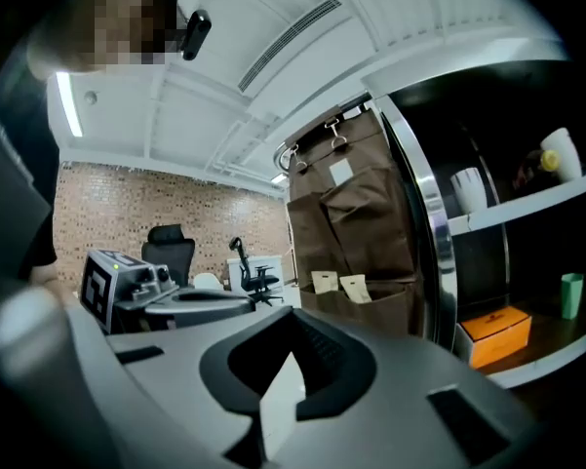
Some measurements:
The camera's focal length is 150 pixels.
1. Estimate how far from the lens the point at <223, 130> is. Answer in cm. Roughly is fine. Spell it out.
one hundred eighty-two centimetres
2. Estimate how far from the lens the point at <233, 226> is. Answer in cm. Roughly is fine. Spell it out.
two hundred eighty-six centimetres
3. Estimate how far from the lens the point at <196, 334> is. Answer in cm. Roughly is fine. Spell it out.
five centimetres
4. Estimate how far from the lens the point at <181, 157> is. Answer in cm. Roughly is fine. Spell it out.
two hundred nine centimetres
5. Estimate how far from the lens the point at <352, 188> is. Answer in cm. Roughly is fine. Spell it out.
twenty centimetres
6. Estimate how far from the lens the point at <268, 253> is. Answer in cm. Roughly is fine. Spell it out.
three hundred thirty-four centimetres
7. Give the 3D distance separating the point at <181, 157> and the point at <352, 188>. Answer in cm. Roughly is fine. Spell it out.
three hundred eleven centimetres
